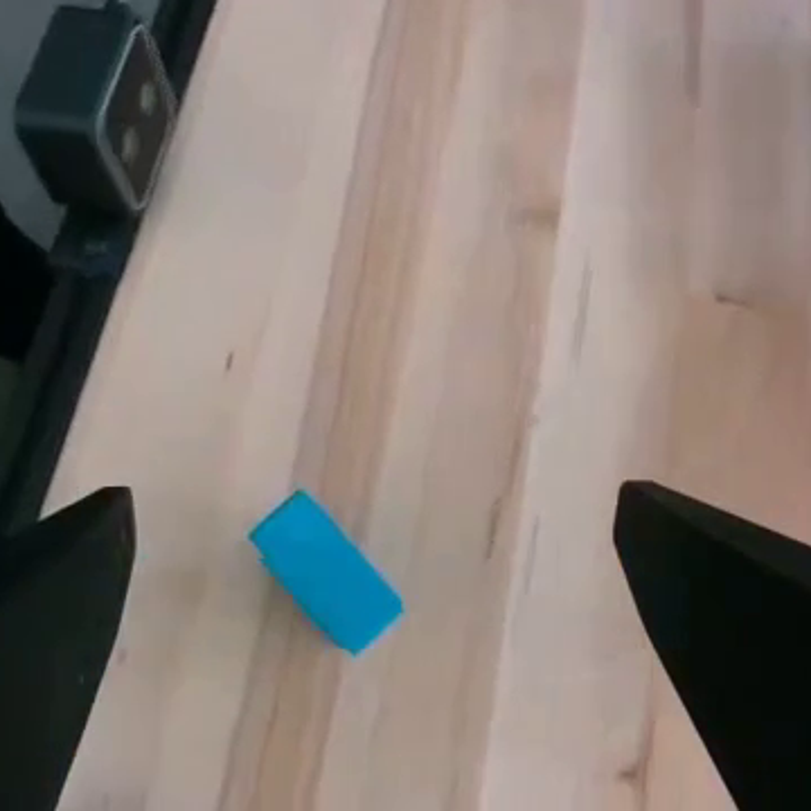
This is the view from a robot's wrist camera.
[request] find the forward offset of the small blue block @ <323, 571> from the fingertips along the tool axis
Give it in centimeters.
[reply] 4.1 centimeters ahead.
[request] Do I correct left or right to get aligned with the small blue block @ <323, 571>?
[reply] Left, no doubt.
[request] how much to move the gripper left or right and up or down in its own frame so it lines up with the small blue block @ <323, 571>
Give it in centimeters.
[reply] Go 1.1 centimeters left and 3.4 centimeters down.
